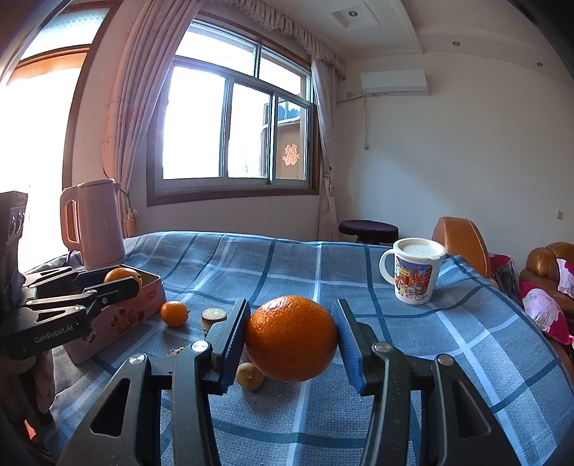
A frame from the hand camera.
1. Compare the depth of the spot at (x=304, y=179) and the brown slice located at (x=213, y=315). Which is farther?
spot at (x=304, y=179)
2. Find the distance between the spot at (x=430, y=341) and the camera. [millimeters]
230
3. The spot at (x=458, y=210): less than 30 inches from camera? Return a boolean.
False
